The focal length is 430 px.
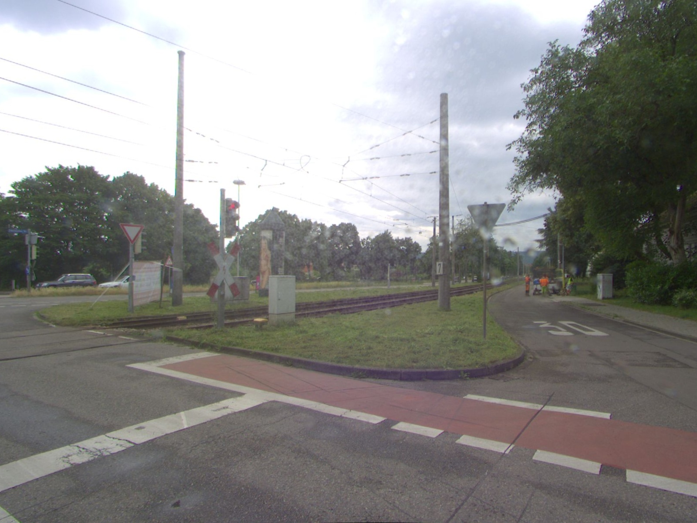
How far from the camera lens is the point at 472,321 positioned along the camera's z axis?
12.4m

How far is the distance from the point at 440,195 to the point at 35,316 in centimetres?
1531

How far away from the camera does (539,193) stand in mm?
23879

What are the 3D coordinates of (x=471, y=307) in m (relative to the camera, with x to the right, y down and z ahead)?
(5.89, 2.12, 19.98)

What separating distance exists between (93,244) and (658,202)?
52.3m

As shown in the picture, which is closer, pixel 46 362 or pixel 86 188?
pixel 46 362

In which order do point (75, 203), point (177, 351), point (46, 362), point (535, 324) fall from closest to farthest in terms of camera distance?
1. point (46, 362)
2. point (177, 351)
3. point (535, 324)
4. point (75, 203)

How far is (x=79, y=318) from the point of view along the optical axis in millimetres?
14545

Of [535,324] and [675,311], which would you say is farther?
[675,311]

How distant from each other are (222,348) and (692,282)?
2012 centimetres

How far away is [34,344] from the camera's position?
973 centimetres

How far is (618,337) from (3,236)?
187 feet

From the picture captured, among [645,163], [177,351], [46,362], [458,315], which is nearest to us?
[46,362]

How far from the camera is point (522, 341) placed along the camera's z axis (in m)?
10.6

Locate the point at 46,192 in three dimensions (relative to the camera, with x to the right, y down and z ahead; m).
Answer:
(-32.85, -7.22, 48.97)

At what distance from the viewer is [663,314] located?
15914mm

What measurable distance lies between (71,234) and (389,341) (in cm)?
5003

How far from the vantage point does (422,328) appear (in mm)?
11275

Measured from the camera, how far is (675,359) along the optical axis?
314 inches

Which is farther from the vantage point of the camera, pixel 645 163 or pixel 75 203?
pixel 75 203

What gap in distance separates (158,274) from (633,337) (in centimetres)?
1898

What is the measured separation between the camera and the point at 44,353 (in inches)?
340

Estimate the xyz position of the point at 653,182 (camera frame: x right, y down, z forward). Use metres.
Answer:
(14.29, -3.55, 19.29)
